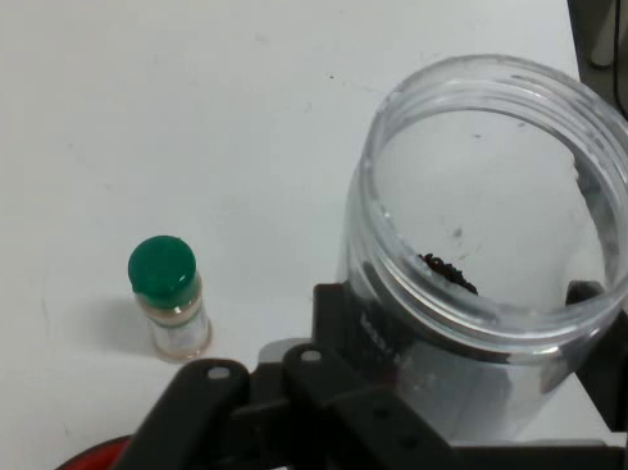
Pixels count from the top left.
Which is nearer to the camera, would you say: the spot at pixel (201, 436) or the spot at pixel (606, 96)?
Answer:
The spot at pixel (201, 436)
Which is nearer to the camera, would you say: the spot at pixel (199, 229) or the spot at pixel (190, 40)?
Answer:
The spot at pixel (199, 229)
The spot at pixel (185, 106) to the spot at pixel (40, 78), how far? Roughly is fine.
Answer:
12 cm
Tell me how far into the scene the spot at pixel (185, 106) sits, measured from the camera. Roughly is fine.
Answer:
61 cm
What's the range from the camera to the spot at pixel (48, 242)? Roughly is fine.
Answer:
54 cm
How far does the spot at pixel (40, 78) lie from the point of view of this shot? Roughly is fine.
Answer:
62 cm
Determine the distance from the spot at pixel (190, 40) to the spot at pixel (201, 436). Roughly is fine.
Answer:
57 cm
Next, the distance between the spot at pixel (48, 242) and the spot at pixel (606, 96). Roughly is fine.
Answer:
106 cm
